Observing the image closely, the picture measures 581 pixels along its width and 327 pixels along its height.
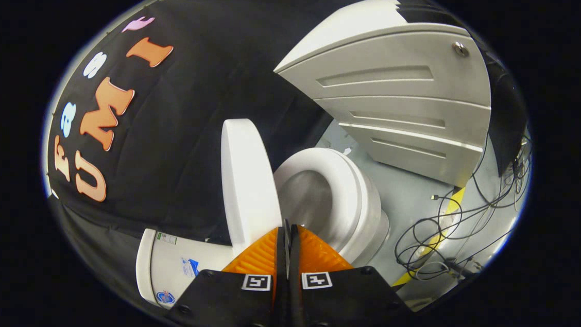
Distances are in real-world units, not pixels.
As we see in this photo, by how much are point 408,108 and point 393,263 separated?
0.61 m

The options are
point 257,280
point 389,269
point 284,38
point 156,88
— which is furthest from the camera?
point 284,38

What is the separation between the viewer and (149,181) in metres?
0.73

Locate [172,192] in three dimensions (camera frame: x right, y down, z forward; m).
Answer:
(-0.728, 0.206, 0.842)

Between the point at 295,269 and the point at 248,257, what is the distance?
1.33 inches

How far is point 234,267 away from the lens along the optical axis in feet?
0.26

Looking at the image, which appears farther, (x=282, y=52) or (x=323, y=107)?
(x=282, y=52)

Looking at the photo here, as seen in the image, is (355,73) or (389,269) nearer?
(355,73)

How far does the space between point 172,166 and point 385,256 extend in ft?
3.78

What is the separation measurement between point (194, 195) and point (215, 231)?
42.1 centimetres

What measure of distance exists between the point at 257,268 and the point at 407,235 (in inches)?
25.19

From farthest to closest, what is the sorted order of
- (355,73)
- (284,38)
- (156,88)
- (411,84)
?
1. (284,38)
2. (156,88)
3. (355,73)
4. (411,84)

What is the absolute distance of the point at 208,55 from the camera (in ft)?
2.14

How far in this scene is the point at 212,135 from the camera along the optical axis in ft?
2.82

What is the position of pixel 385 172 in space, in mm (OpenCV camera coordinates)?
(426, 46, 676)

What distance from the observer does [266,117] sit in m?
0.97

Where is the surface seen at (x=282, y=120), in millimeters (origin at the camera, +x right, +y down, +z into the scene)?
(-53, -311, 1037)

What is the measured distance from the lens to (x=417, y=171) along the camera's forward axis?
477mm

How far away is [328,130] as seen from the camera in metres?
1.17

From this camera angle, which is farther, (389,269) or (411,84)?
(389,269)

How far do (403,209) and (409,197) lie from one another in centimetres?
6.1

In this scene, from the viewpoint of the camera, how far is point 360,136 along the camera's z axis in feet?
1.65

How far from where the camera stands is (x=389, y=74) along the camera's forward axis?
0.18 m
